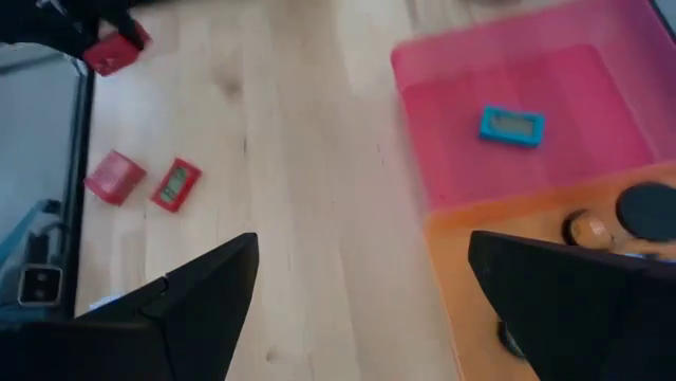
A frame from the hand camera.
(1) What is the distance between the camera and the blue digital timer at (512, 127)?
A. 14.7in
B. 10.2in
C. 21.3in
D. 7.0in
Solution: A
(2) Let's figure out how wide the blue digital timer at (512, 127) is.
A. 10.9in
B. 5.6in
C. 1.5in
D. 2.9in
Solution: C
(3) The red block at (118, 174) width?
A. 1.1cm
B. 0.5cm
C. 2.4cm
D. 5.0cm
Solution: D
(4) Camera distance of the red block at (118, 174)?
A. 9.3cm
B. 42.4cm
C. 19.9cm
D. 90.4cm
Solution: B
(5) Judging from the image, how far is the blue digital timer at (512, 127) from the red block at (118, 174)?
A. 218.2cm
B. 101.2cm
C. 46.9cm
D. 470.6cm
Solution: C
